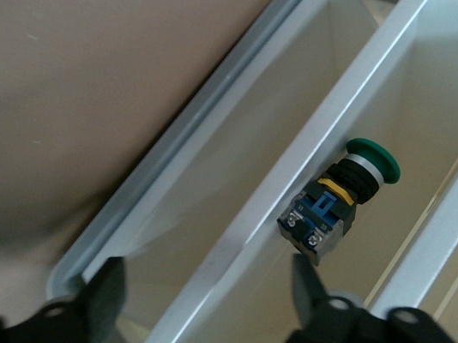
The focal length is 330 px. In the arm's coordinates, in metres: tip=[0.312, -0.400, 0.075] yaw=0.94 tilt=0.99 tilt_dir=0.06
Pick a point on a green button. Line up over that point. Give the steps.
Green button: at (343, 192)
Going straight down, the gripper lands at: (136, 191)
Gap right in the image ≈ 0.077 m
Gap up in the image ≈ 0.010 m
Image right, in the arm's axes = (cos(yaw), sin(yaw)) = (cos(0.94), sin(0.94)) = (0.590, 0.808)
Image up, in the arm's axes = (-sin(yaw), cos(yaw)) = (-0.808, 0.590)
Move = gap right · image right + gap up · image up = 0.077 · (0.590, 0.808) + 0.010 · (-0.808, 0.590) = (0.037, 0.068) m
Target = tip + move = (0.312, -0.400) + (0.037, 0.068) = (0.349, -0.332) m
Length of the move = √(0.037² + 0.068²) = 0.077 m
Lined up before moving (within 0.02 m)? 0.077 ≥ 0.02, so no
